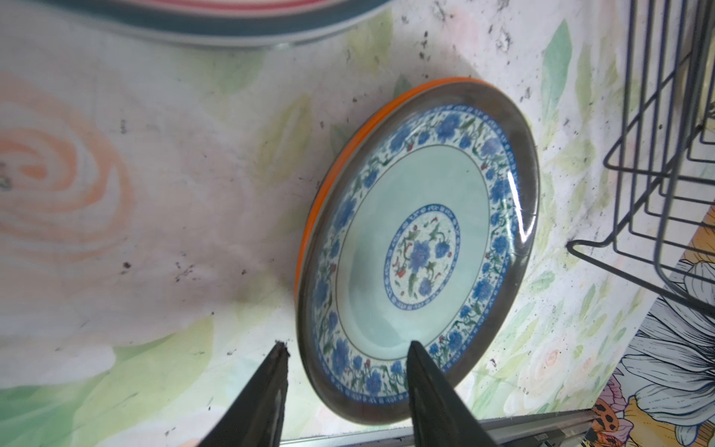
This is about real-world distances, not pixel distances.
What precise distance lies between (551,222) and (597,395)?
52.6 centimetres

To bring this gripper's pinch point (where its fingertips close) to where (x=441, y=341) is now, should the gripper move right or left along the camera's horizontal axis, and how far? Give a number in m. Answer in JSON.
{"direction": "right", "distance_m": 0.057}

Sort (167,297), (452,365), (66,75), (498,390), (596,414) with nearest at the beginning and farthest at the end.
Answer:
(66,75) < (167,297) < (452,365) < (498,390) < (596,414)

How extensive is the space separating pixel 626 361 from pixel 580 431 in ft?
0.593

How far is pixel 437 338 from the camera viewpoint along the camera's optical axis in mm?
151

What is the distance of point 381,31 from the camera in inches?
4.08

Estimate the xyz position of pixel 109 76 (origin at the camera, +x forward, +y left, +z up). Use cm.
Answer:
(7.3, 6.9, 3.7)

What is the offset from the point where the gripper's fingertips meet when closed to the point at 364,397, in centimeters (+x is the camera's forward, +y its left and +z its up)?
(2.4, -0.8, -2.9)

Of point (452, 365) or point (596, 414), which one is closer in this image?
point (452, 365)

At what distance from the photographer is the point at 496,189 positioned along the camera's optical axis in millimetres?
142

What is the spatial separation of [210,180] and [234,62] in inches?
1.53

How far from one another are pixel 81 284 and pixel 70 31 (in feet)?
0.232

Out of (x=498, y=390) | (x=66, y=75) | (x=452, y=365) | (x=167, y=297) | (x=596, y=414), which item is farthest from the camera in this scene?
(x=596, y=414)

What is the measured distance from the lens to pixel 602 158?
0.729 ft

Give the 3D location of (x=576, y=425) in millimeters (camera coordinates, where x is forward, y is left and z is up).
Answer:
(468, -424, -366)

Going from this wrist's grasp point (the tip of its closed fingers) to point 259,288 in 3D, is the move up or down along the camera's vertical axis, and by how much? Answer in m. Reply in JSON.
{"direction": "up", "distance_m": 0.021}

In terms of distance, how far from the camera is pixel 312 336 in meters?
0.094

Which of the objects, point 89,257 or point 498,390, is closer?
point 89,257

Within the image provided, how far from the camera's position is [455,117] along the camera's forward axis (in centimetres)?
10.8

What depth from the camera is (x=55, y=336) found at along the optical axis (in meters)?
0.084

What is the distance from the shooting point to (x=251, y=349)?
0.119 metres

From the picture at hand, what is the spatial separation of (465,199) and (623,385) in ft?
2.412

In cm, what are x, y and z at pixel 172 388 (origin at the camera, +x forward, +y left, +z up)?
(10.7, 7.5, -6.9)

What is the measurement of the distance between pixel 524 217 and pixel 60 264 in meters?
0.210

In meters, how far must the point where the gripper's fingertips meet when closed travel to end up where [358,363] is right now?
0.032

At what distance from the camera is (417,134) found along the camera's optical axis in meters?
0.106

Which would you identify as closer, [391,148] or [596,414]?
[391,148]
